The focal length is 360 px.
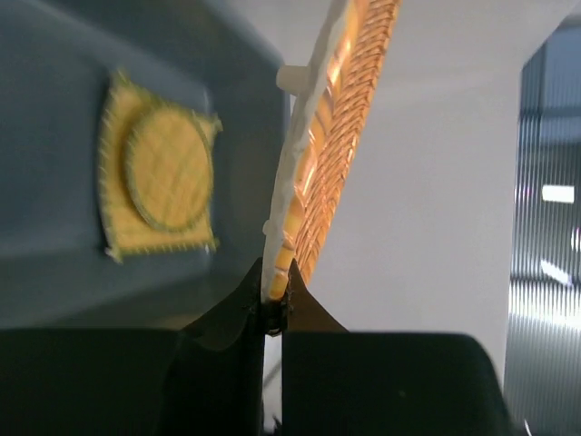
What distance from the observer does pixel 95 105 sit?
404 millimetres

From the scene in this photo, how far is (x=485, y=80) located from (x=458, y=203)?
27.3 centimetres

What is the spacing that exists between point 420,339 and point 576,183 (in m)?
2.602

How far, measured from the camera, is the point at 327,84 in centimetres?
9.3

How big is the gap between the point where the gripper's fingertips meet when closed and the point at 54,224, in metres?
0.321

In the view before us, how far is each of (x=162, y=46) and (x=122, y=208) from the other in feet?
0.711

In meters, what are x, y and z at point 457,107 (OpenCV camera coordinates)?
(0.375, -0.256, 0.797)

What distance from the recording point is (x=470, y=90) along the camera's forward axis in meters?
0.784

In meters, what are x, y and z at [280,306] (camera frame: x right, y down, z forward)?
(-0.003, 0.023, 0.096)

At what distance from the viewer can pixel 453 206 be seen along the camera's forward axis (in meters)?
0.824

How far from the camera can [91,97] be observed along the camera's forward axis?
39.8cm

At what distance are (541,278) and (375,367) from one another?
2570mm

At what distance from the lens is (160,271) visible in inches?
20.10

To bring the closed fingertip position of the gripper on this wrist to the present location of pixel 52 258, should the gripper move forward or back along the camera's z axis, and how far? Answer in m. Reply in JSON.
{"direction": "forward", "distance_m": 0.215}

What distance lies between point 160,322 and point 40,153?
20.8cm

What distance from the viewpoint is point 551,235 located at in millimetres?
2102

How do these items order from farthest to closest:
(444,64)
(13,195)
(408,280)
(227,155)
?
(408,280) → (444,64) → (227,155) → (13,195)

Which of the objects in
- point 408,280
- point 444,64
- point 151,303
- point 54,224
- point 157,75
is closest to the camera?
point 54,224

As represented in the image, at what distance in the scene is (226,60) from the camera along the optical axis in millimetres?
508

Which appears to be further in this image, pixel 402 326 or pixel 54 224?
pixel 402 326

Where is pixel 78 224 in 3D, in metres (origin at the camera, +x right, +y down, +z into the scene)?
(-0.235, 0.004, 0.392)

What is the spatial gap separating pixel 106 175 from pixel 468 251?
0.760 m

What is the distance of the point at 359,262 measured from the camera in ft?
3.006

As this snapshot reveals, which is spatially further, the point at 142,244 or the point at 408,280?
the point at 408,280

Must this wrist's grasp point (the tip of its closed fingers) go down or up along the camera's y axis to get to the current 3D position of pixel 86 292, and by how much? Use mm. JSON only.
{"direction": "down", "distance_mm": 65}

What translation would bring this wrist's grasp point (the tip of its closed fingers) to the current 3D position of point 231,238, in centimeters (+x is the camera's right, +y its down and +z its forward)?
(-9.5, 1.2, 45.9)

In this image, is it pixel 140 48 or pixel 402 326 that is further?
pixel 402 326
